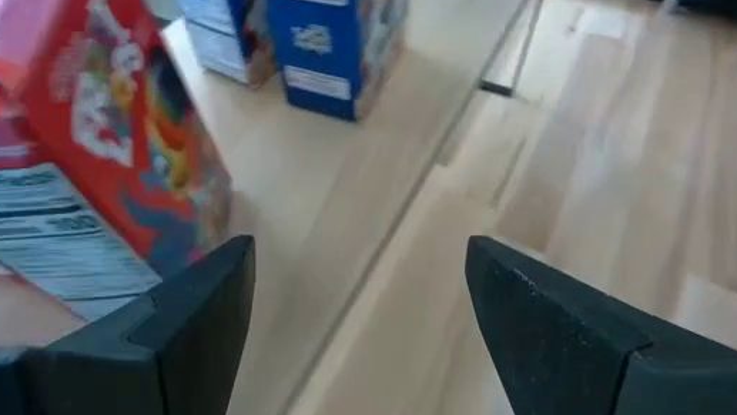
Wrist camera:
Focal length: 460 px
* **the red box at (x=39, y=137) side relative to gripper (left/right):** left
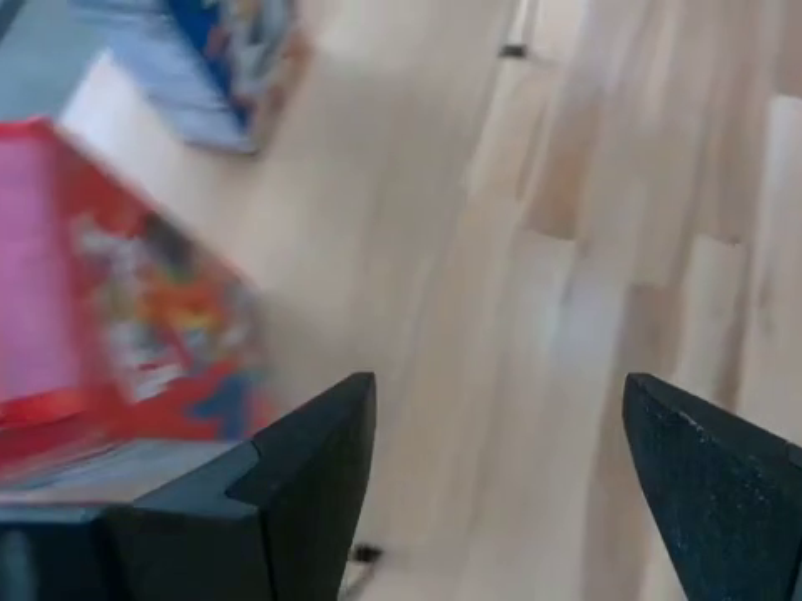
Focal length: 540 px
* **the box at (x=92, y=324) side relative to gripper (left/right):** left
